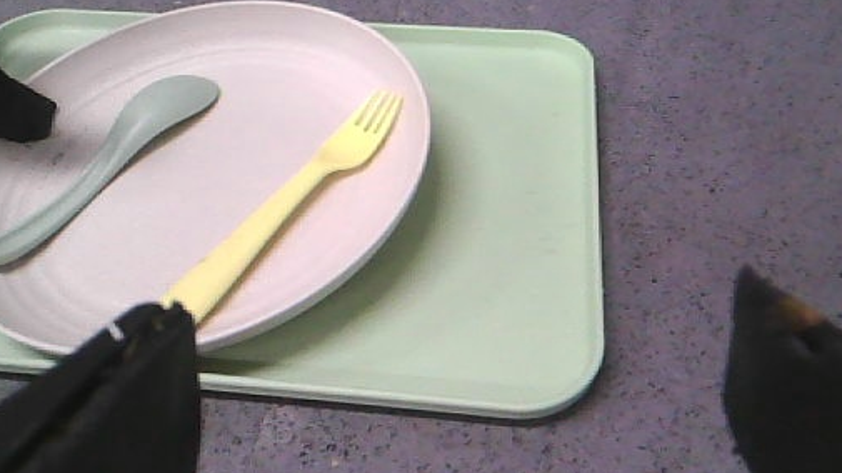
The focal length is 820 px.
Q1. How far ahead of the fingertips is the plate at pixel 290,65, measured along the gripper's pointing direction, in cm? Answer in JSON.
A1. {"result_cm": 36.2}

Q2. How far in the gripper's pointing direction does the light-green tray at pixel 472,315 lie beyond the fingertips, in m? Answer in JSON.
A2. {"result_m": 0.202}

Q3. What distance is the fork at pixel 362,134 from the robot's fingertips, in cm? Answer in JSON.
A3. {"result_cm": 32.5}

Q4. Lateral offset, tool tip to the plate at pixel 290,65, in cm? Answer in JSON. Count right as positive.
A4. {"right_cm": -9.2}

